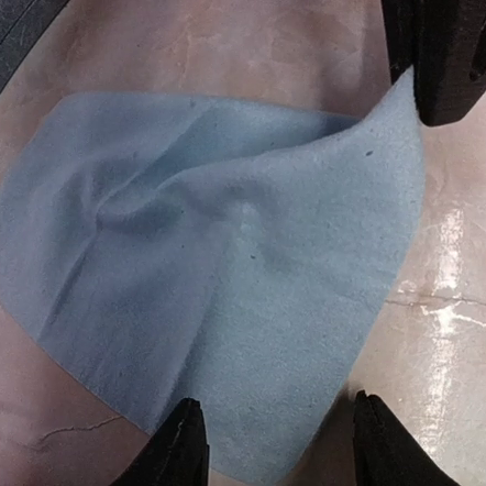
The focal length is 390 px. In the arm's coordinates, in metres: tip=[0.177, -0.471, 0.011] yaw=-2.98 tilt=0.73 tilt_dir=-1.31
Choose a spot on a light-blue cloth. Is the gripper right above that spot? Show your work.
Light-blue cloth: at (201, 249)
Spot straight below the gripper: (281, 411)
Offset right in the picture: about -0.021 m
Offset up in the picture: about 0.047 m
Picture right, in the arm's axes = (cos(yaw), sin(yaw)) = (cos(-2.98), sin(-2.98)) = (-0.987, -0.161)
Picture up, in the arm's axes = (-sin(yaw), cos(yaw)) = (0.161, -0.987)
Move = offset right * picture right + offset up * picture up = -0.021 * (-0.987, -0.161) + 0.047 * (0.161, -0.987) = (0.028, -0.043) m
Goal = tip + move = (0.177, -0.471) + (0.028, -0.043) = (0.205, -0.514) m
Length of the move = sqrt(0.028^2 + (-0.043)^2) = 0.051 m
Lined up (within 0.02 m)? 0.051 >= 0.02, so no
